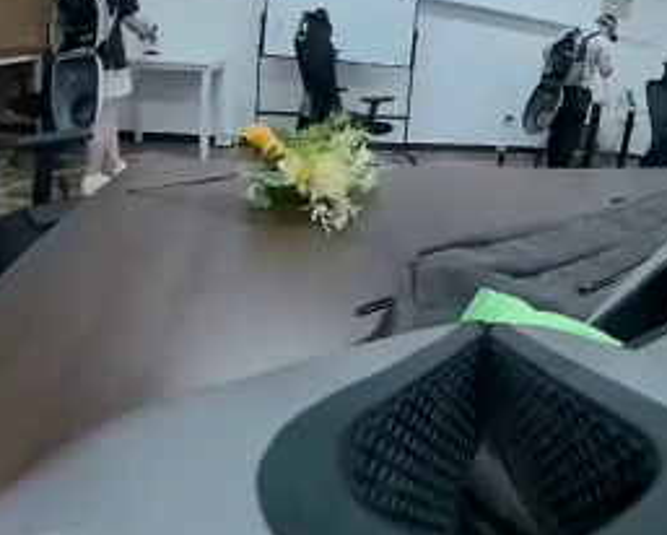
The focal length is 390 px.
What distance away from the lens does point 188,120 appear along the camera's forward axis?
3411 mm

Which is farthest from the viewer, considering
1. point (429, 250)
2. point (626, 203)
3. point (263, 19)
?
point (263, 19)

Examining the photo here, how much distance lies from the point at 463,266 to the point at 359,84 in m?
3.17

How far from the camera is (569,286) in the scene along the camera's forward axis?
27.1cm

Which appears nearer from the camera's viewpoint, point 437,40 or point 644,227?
point 644,227

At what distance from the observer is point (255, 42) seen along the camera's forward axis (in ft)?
9.93

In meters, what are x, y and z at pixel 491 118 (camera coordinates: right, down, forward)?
(1.491, -1.416, 3.384)

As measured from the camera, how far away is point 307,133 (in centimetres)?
50.9

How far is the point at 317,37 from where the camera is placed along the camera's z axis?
2.11m

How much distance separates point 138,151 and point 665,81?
12.982 ft

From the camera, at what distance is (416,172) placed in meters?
0.66

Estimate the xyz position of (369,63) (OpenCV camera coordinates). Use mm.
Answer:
(211, -1574, 2823)

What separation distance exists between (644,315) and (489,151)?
3839 mm

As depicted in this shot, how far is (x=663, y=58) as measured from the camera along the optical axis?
280.2 cm

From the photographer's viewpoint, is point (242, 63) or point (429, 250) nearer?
point (429, 250)

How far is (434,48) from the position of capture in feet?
9.84

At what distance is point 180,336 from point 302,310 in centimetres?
9.6

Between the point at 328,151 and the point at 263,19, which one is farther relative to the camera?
the point at 263,19

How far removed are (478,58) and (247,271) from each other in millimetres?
3524

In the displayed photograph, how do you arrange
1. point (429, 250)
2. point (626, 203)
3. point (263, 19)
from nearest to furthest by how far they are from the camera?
point (429, 250) → point (626, 203) → point (263, 19)

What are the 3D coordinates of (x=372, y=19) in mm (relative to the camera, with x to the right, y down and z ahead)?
(194, -1871, 2633)

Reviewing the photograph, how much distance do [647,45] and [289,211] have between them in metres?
4.81

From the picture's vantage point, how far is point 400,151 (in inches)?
132.12
